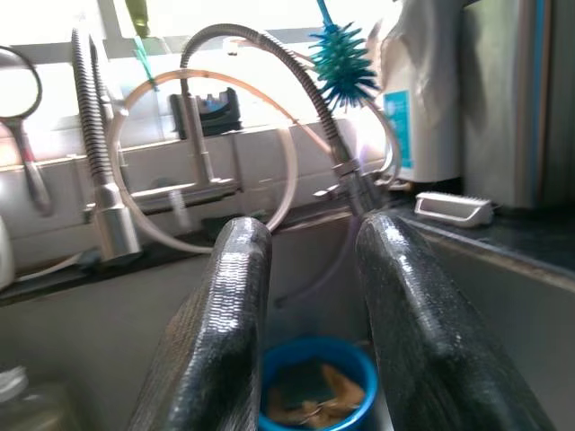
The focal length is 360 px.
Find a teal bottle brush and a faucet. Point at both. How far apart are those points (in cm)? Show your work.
Teal bottle brush: pixel (342, 67), depth ≈ 34.5 cm
Faucet: pixel (356, 186), depth ≈ 33.4 cm
Gap in the image plane ≈ 11.7 cm
Depth gap = 34.5 - 33.4 = 1.1 cm
Straight-line distance = sqrt(gap in the image plane^2 + depth gap^2) = sqrt(11.7^2 + 1.1^2) = 11.8 cm
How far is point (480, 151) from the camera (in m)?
0.406
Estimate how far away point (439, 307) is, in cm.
6.2
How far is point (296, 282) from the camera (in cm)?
50.2
